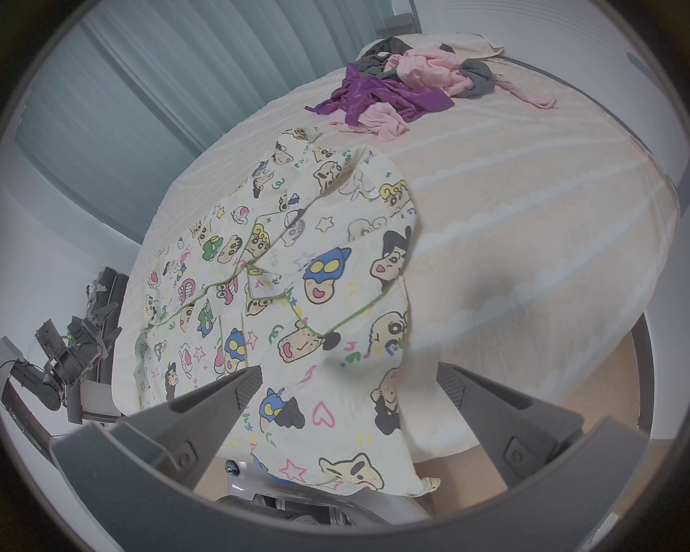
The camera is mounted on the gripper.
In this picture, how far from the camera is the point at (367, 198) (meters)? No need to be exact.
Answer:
0.20 m.
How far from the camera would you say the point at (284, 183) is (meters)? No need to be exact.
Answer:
0.26 m.
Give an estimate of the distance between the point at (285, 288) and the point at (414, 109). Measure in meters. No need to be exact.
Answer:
0.35 m.
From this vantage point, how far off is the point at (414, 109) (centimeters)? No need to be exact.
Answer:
24 cm.
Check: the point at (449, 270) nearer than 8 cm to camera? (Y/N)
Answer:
N.
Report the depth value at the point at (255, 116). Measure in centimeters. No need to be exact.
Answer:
72 cm.
